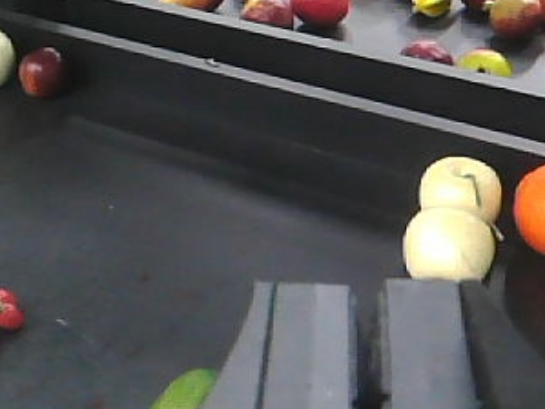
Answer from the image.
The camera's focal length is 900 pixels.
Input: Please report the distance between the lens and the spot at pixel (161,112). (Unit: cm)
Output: 112.9 centimeters
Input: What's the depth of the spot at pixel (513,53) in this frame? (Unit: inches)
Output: 47.4 inches
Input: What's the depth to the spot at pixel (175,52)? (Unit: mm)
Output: 1118 millimeters
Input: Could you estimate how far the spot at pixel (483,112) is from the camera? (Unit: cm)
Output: 101.8 centimeters
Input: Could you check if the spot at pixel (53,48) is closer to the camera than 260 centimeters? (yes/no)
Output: yes
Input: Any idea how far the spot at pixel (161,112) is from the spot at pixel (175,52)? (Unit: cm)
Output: 7.7 centimeters
